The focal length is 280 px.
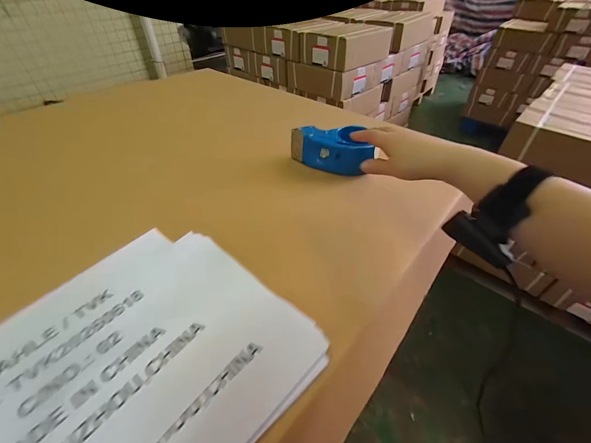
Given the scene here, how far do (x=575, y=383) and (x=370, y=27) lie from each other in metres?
1.86

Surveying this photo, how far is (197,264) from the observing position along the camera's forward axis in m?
0.34

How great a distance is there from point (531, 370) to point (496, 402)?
207 millimetres

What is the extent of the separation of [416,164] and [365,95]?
1600mm

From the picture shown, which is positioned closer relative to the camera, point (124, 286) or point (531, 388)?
point (124, 286)

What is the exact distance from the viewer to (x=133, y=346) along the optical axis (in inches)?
10.74

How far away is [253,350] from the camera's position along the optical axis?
0.27 metres

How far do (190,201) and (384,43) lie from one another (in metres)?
1.46

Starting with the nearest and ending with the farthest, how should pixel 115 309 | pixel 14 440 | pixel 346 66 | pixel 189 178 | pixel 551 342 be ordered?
pixel 14 440
pixel 115 309
pixel 189 178
pixel 551 342
pixel 346 66

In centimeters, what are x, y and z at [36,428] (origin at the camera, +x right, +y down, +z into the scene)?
(-20.9, 16.7, 22.4)

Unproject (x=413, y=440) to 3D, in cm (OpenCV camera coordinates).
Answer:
(44.8, 83.0, 105.6)

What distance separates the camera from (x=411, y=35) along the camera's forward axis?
68.27 inches

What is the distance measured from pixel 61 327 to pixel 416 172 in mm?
421

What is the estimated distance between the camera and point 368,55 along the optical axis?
60.64 inches

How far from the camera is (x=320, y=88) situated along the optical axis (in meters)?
1.65

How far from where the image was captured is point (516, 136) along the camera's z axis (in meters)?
1.07

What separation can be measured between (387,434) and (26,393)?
1186 mm

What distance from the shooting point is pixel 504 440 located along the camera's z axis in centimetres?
110.8

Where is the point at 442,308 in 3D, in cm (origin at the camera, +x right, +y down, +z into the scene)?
(75.6, 45.0, 143.6)

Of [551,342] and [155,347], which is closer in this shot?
[155,347]

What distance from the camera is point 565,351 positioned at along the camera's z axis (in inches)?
42.11

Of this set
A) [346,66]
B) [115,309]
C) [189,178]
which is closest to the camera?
[115,309]
